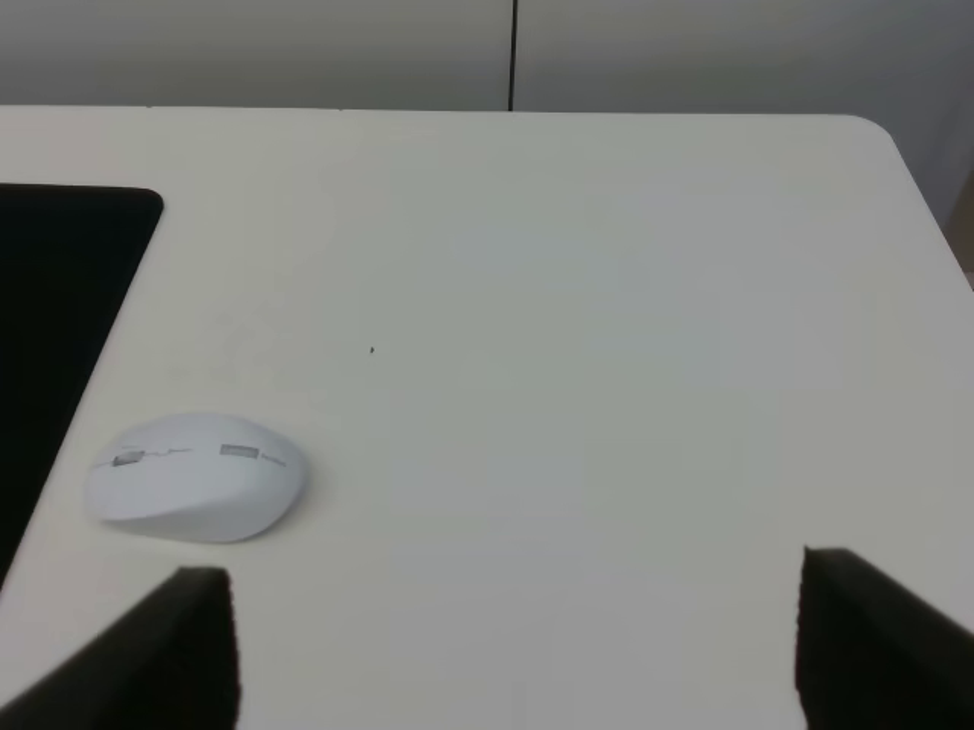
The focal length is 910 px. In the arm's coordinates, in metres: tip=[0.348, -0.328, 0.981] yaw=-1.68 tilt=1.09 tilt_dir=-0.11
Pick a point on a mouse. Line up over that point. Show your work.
Mouse: pixel (195, 478)
Going straight down, the gripper lands: below the image
Gap right in the image ≈ -0.125 m
Gap up in the image ≈ 0.159 m
Image right, in the arm's axes = (cos(yaw), sin(yaw)) = (cos(-1.68), sin(-1.68)) = (-0.109, -0.994)
Image up, in the arm's axes = (-sin(yaw), cos(yaw)) = (0.994, -0.109)
Move = gap right × image right + gap up × image up = -0.125 × (-0.109, -0.994) + 0.159 × (0.994, -0.109) = (0.172, 0.107) m
Goal = tip + move = (0.348, -0.328) + (0.172, 0.107) = (0.520, -0.221) m
Length of the move = √(0.172² + 0.107²) = 0.203 m
Already lined up (within 0.02 m)? 0.203 ≥ 0.02, so no
